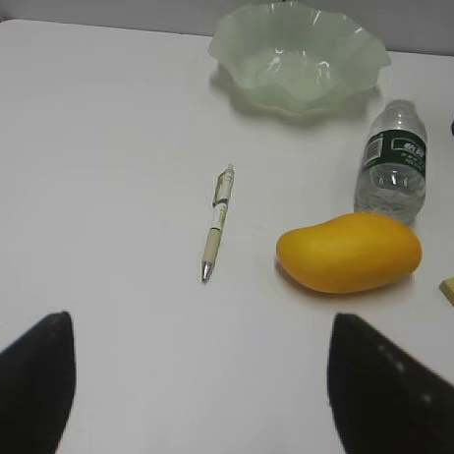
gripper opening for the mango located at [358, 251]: 6.2 cm
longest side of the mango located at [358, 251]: 10.9 cm
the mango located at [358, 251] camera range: 38.3 cm
